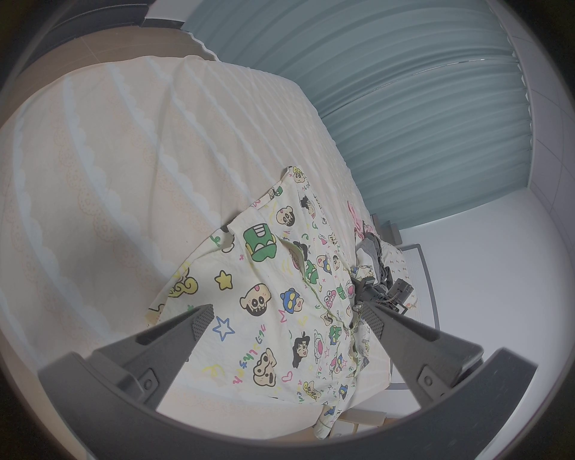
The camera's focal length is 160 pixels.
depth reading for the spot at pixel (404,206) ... 153.9 cm
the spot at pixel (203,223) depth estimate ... 16.1 cm
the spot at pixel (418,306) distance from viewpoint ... 107.3 cm
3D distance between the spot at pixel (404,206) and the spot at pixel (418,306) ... 110.8 cm
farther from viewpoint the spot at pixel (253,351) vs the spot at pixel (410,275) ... the spot at pixel (410,275)
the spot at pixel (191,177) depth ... 16.1 cm
